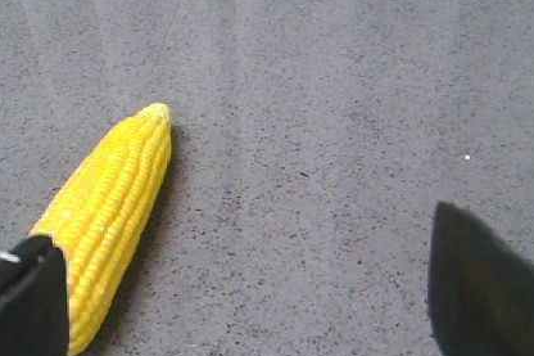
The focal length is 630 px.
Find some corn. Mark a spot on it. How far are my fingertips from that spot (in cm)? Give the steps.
Where the fingertips would meet: at (256, 275), depth ≈ 11.7 cm
Corn: at (96, 216), depth ≈ 31.3 cm
Forward = object depth - fingertip depth = 31.3 - 11.7 = 19.6 cm
Right of the fingertips ≈ -7.4 cm
Down from the fingertips ≈ 2.5 cm
Distance = sqrt(forward^2 + right^2 + down^2) = sqrt(19.6^2 + (-7.4)^2 + 2.5^2) = 21.1 cm
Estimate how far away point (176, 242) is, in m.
0.356
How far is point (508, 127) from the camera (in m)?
0.430
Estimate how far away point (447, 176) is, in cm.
39.3
